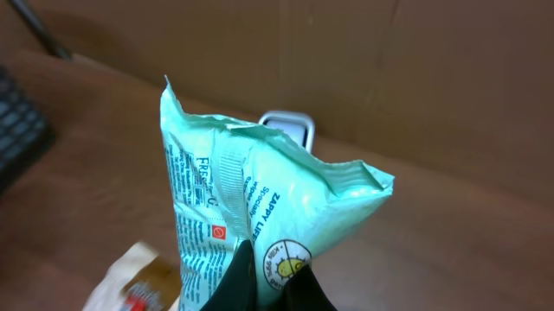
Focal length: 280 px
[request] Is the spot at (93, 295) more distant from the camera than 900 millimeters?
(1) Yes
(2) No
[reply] 2
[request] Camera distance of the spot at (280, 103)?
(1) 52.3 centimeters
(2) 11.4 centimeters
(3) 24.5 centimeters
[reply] 1
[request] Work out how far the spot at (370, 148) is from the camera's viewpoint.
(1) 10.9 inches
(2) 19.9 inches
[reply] 2
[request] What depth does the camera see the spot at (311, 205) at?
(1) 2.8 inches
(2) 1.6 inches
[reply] 1
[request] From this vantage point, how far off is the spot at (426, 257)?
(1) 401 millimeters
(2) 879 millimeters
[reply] 1
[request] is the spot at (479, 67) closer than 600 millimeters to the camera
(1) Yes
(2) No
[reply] 1
